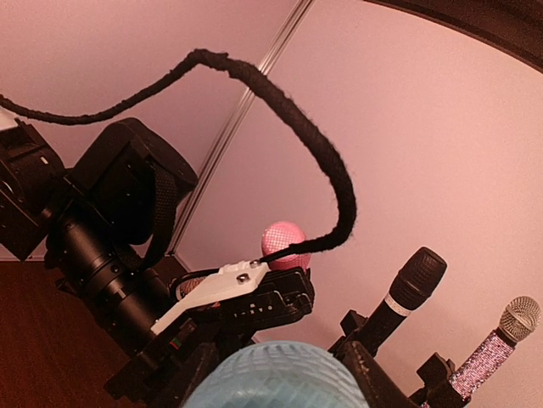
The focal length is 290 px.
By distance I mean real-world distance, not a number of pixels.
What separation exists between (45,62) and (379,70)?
718 millimetres

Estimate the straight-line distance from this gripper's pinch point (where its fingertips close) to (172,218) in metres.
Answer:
0.11

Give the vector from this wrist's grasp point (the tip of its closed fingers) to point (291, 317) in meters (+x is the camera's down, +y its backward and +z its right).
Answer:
(0.006, -0.050, 0.007)

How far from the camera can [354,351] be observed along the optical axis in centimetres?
8.1

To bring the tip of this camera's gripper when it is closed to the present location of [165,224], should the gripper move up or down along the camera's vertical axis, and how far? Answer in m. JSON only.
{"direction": "up", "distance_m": 0.041}

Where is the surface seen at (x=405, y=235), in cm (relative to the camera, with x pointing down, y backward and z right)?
(7.1, -57.1, 27.8)

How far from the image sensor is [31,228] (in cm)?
13.2

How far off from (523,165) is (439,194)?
20.8 cm

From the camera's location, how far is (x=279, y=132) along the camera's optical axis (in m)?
0.74

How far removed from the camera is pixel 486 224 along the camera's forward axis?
0.49 m

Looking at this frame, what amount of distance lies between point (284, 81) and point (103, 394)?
82.0cm

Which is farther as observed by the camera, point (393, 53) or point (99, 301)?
point (393, 53)

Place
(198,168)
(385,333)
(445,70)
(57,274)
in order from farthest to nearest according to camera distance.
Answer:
1. (198,168)
2. (445,70)
3. (57,274)
4. (385,333)

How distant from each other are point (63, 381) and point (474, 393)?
2.641ft

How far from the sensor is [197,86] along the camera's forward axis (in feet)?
2.15

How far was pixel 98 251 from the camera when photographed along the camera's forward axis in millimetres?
163

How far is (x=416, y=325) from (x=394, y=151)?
387 millimetres

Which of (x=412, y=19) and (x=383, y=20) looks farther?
(x=383, y=20)

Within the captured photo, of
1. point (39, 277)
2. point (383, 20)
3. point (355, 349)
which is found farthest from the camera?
point (383, 20)

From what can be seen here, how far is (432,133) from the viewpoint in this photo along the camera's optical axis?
1.822 ft

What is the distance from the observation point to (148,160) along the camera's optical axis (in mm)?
151

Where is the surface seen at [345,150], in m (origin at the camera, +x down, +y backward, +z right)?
(-0.121, -0.653, 0.164)

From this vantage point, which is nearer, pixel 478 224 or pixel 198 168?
pixel 478 224

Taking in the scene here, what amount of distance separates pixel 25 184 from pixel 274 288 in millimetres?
166

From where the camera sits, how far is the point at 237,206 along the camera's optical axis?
0.79 meters

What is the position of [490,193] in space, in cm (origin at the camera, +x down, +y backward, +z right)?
(-1.8, -48.5, 44.9)

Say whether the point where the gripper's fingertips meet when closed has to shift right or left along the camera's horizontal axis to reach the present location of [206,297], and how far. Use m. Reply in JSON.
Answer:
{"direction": "left", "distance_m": 0.040}
